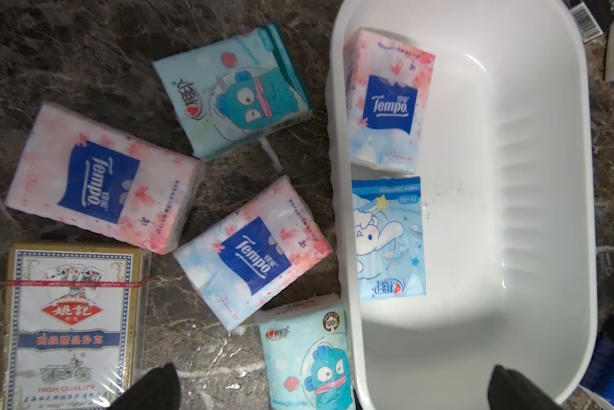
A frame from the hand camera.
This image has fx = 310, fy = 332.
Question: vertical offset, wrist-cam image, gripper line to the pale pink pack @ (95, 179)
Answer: It's 3.2cm up.

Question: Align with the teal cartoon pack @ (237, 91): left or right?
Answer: I'd say left.

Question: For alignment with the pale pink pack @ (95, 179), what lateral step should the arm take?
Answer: For the pale pink pack @ (95, 179): 12.1cm left.

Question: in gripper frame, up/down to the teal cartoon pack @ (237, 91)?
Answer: 6.6cm up in the tool frame.

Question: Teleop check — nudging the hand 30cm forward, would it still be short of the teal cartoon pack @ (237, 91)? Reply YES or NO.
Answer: NO

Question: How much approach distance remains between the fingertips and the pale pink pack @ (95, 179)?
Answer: 8.0cm more.

